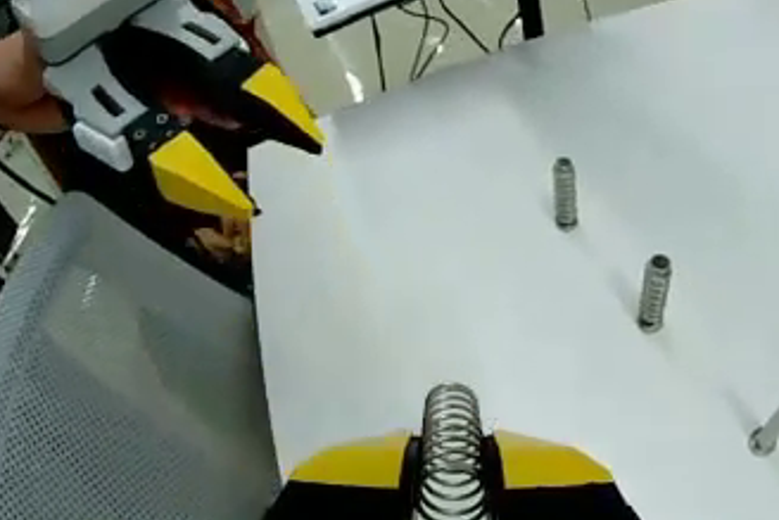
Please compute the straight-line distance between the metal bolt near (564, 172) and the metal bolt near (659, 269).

about 4.0 inches

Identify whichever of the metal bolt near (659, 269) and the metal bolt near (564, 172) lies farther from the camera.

the metal bolt near (564, 172)

